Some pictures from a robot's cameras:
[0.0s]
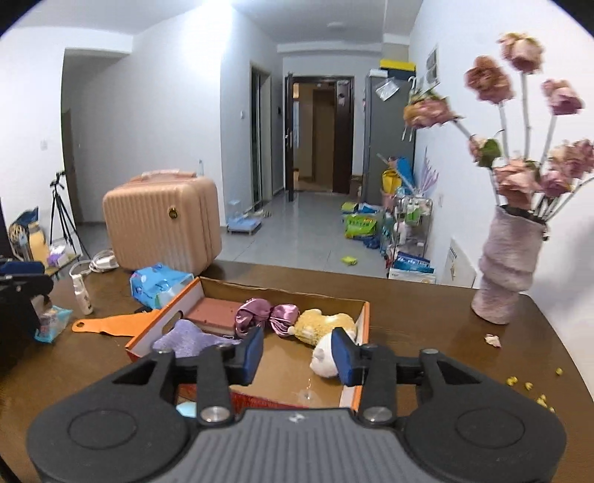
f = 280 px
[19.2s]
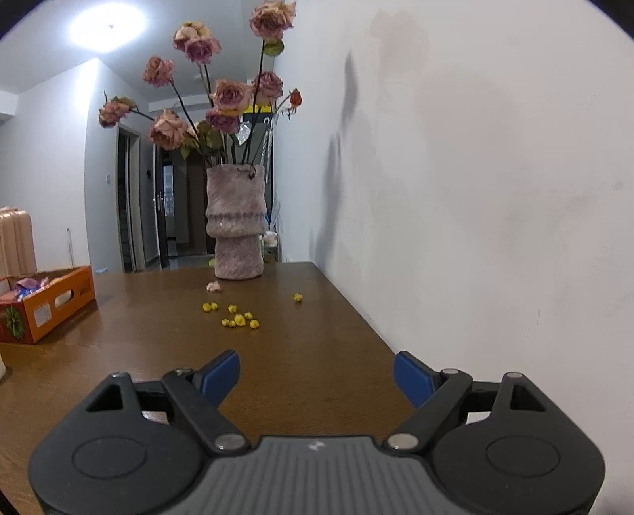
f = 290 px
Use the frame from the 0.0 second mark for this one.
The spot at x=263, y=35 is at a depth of 2.87 meters.
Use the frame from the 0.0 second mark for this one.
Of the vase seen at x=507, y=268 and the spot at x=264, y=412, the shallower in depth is the spot at x=264, y=412.
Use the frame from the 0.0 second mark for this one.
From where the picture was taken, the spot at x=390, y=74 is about 2.27 meters away.
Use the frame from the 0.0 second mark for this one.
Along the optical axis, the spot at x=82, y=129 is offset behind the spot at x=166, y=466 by 2.65 meters.
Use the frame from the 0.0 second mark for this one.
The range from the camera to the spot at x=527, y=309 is 0.51 meters.
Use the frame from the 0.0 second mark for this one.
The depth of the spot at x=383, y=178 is 2.55 meters.
